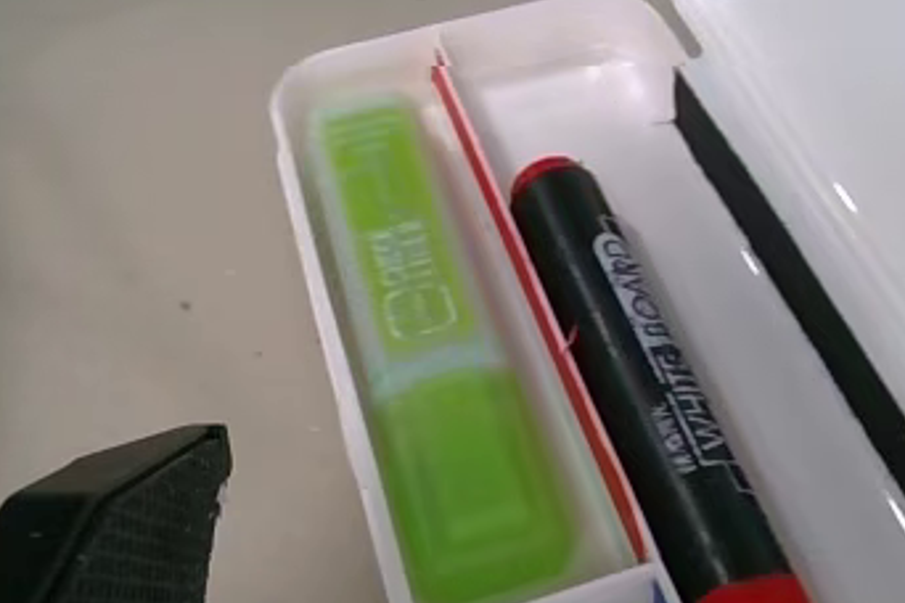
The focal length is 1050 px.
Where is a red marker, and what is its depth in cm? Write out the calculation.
Position in the image: (691, 482)
Opposite edges: (644, 516), (741, 474)
Size in pixels = sqrt((741 - 644)**2 + (516 - 474)**2) = 106 px
Actual size ~ 1.7 cm
Distance from the camera = focal length * actual size / size in pixels = 1050 * 1.7 / 106 = 16.8 cm
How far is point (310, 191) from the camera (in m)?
0.221
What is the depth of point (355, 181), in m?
0.212
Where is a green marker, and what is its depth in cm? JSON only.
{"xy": [435, 387], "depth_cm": 18.2}
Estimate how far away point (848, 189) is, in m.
0.195
